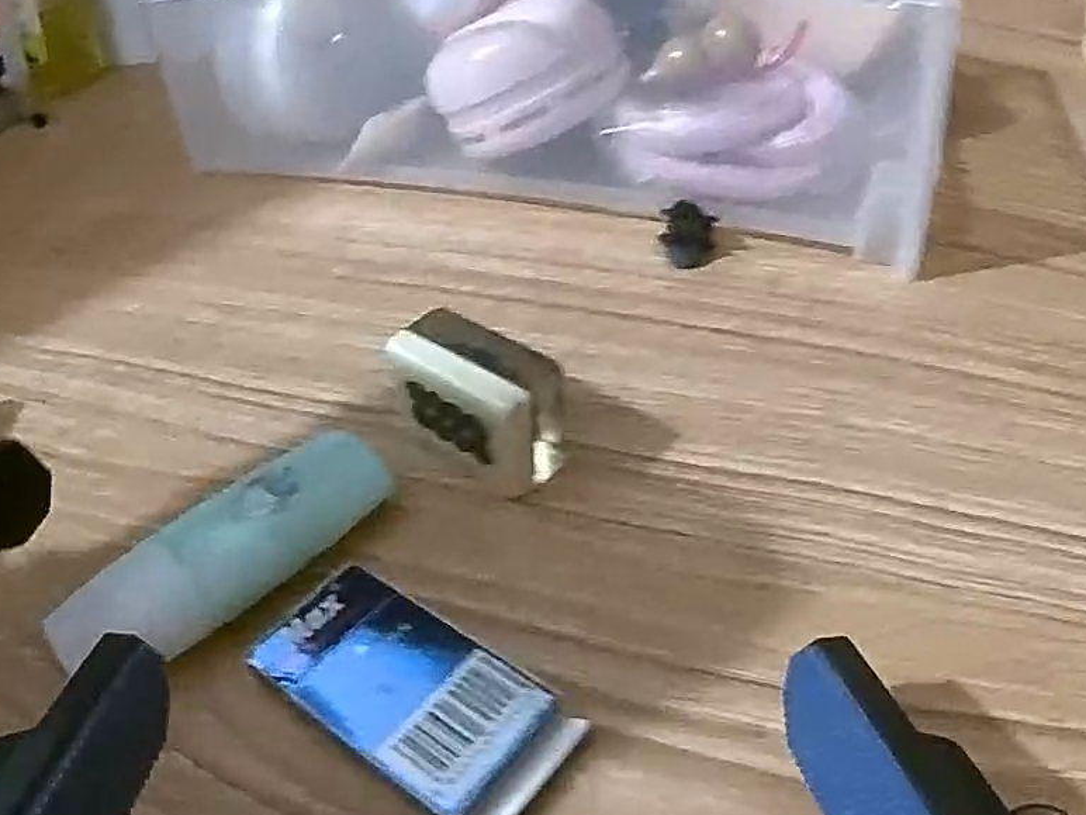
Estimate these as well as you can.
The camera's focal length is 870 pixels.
If a gripper meant to grasp the leftmost of the mint-green tube or the mahjong-style tile block seen at x=480, y=404 in the image slipped onto the other one, which did it end up grasping?

The mahjong-style tile block

Which direction, right or left as seen in the image, should the mint-green tube be nudged to get it farther from the mahjong-style tile block seen at x=480, y=404?

Left

